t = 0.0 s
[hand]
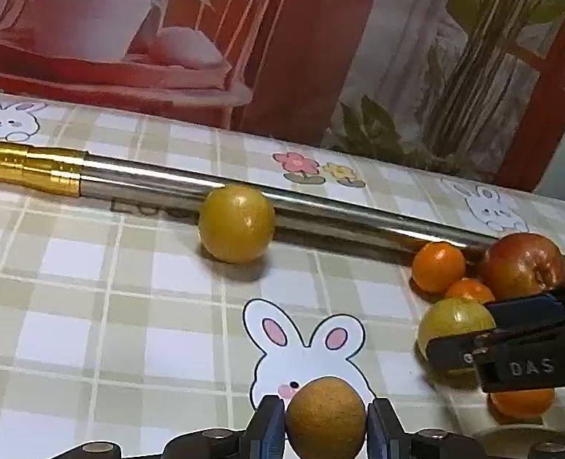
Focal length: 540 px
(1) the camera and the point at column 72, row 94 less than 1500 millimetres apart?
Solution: Yep.
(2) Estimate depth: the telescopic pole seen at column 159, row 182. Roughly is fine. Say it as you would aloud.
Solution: Three hundred forty-two millimetres.
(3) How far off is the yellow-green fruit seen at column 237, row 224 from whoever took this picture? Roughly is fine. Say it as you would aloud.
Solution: Three hundred eleven millimetres.
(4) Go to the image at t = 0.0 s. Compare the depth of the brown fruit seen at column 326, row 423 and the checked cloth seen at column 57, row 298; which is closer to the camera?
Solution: The brown fruit.
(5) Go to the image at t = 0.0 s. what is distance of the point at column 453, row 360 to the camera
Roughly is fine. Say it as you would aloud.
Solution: Two hundred sixty millimetres.
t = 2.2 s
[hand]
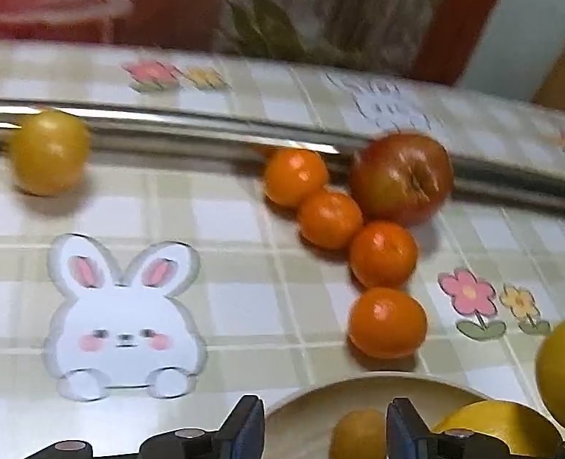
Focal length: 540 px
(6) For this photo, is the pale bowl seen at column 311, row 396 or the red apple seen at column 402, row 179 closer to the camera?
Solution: The pale bowl.
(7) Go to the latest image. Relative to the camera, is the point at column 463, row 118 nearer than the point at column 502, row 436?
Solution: Nope.
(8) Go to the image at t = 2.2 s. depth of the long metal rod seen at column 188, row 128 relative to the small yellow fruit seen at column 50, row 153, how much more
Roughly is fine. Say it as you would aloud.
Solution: Sixty-three millimetres.
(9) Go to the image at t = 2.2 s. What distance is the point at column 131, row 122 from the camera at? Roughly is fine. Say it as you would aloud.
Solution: Three hundred eight millimetres.
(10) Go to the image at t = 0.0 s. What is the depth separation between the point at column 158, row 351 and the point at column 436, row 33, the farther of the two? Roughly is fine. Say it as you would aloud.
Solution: Three hundred ninety-four millimetres.
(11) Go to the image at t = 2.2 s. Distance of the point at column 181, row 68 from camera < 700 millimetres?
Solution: Yep.
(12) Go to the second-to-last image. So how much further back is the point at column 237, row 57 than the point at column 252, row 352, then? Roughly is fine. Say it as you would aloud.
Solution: Three hundred sixty millimetres.
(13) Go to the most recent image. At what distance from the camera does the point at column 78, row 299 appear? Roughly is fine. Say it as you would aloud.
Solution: Two hundred thirty-nine millimetres.
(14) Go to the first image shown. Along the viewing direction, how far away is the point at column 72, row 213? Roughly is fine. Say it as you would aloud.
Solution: Three hundred twenty-eight millimetres.
